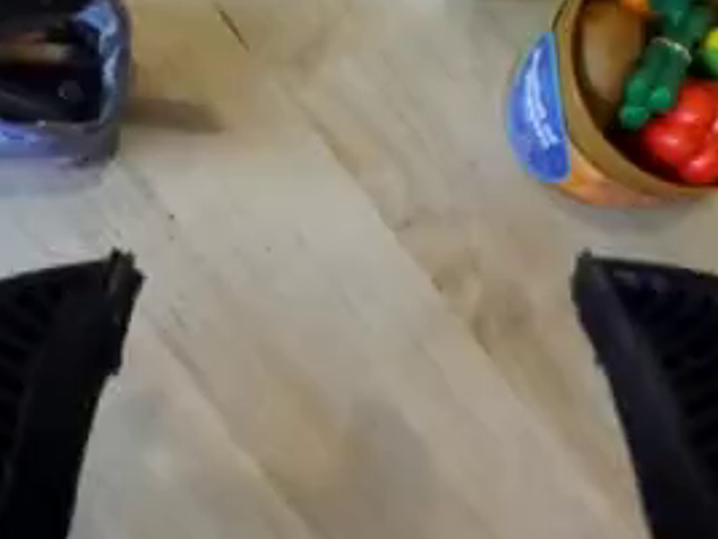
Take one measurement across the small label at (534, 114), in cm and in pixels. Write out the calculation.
Actual span ≈ 6.9 cm
Edge pixels: (527, 57), (543, 177)
Span in the image = √((543 − 527)² + (177 − 57)²) = 121 px
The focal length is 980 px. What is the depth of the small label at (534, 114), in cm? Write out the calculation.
Depth = focal length × actual span / span in the image = 980 × 6.9 / 121 = 55.9 cm
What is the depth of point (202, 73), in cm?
53.9
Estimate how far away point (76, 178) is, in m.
0.510
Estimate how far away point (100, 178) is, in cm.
51.3
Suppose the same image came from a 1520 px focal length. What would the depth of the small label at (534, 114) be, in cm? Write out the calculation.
Depth = focal length × actual span / span in the image = 1520 × 6.9 / 121 = 86.7 cm
